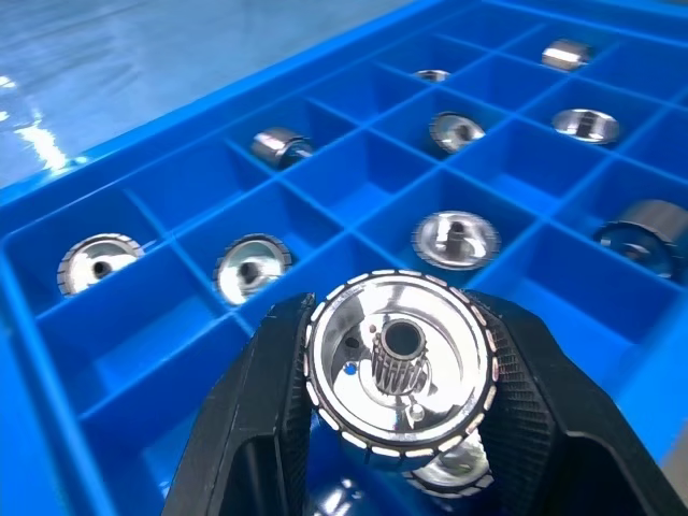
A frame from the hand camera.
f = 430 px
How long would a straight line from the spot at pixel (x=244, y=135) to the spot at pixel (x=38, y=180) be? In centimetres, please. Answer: ~9.3cm.
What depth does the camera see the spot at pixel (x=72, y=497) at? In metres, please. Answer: ~0.100m.
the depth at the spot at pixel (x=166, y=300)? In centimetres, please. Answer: ~18.4cm.
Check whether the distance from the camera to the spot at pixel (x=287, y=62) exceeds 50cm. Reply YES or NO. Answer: NO.
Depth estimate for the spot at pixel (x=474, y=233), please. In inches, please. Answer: ~7.0in.
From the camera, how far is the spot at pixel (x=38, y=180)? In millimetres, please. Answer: ~173mm.
